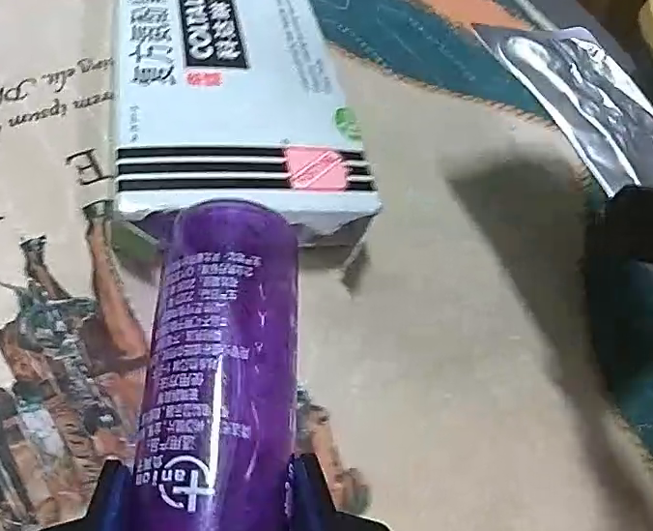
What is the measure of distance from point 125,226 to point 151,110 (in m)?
0.034

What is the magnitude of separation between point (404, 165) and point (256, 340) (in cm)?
10.8

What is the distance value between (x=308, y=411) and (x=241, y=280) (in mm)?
44

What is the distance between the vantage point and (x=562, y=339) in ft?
0.598

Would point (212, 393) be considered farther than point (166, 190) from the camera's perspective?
No

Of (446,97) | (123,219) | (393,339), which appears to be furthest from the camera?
(446,97)

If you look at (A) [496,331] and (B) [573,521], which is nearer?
(B) [573,521]

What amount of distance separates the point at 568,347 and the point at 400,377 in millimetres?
64

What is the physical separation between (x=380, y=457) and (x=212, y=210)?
2.86 inches

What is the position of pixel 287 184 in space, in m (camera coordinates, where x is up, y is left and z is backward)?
(0.022, 0.010, -0.157)

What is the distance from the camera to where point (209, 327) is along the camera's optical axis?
112 mm

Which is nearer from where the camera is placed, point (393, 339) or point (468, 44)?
point (393, 339)

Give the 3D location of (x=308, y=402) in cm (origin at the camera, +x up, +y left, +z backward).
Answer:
(-3.4, 0.4, -14.5)

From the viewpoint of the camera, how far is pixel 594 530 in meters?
0.149

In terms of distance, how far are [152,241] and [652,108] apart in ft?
0.542

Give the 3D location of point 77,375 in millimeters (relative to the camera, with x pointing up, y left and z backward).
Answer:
(-26, 59, -130)

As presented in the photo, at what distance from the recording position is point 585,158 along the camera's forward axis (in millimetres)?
149

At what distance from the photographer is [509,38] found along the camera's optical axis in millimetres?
167

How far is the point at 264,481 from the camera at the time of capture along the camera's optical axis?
10.1cm

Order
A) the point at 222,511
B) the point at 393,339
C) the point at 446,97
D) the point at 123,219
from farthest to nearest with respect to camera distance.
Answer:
the point at 446,97 > the point at 393,339 > the point at 123,219 > the point at 222,511

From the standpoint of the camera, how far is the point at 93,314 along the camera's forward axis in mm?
140

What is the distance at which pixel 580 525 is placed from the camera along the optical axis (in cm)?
14.9

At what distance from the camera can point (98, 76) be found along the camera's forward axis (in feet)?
0.607
